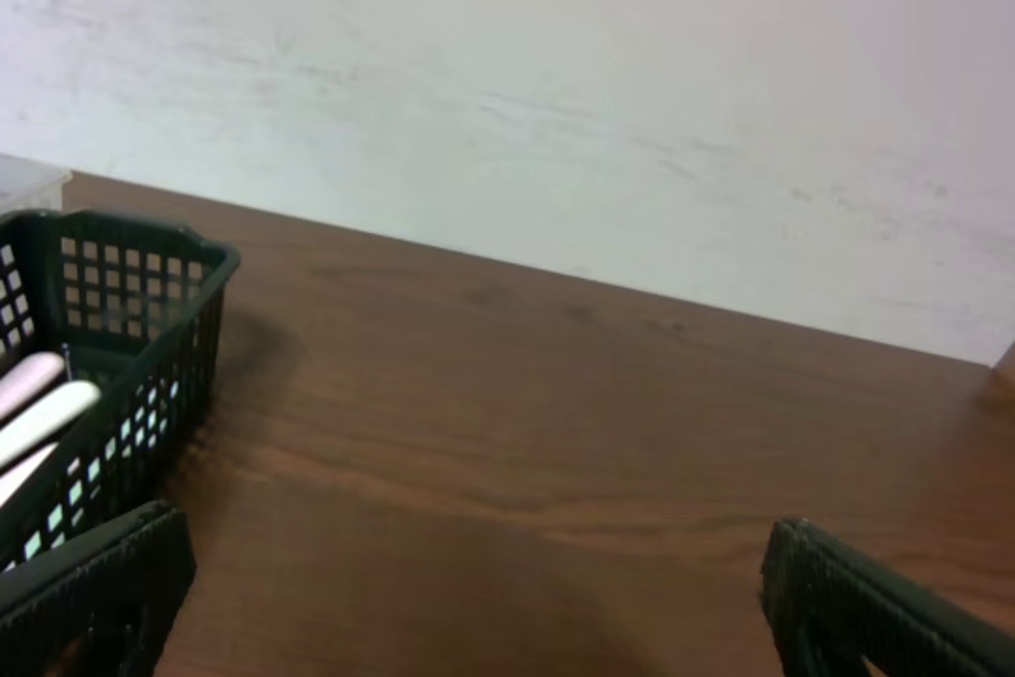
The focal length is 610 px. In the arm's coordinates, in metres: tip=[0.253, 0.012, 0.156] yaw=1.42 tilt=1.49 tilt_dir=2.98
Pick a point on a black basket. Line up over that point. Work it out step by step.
Black basket: pixel (87, 284)
Spot straight below the gripper: below the image
Error right in the image: about -0.217 m
Error up in the image: about 0.258 m
Image right, in the arm's axes = (cos(yaw), sin(yaw)) = (cos(1.42), sin(1.42)) = (0.150, 0.989)
Image up, in the arm's axes = (-sin(yaw), cos(yaw)) = (-0.989, 0.150)
Move = error right * image right + error up * image up = -0.217 * (0.150, 0.989) + 0.258 * (-0.989, 0.150) = (-0.288, -0.176) m
Target = tip + move = (0.253, 0.012) + (-0.288, -0.176) = (-0.035, -0.164) m
Length of the move = sqrt((-0.288)^2 + (-0.176)^2) = 0.338 m
Lined up already (within 0.02 m)? 0.338 >= 0.02, so no
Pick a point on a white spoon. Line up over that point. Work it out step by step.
White spoon: pixel (49, 414)
Spot straight below the gripper: below the image
Error right in the image: about -0.202 m
Error up in the image: about 0.185 m
Image right, in the arm's axes = (cos(yaw), sin(yaw)) = (cos(1.42), sin(1.42)) = (0.150, 0.989)
Image up, in the arm's axes = (-sin(yaw), cos(yaw)) = (-0.989, 0.150)
Move = error right * image right + error up * image up = -0.202 * (0.150, 0.989) + 0.185 * (-0.989, 0.150) = (-0.213, -0.172) m
Target = tip + move = (0.253, 0.012) + (-0.213, -0.172) = (0.040, -0.160) m
Length of the move = sqrt((-0.213)^2 + (-0.172)^2) = 0.274 m
Lined up already (within 0.02 m)? 0.274 >= 0.02, so no
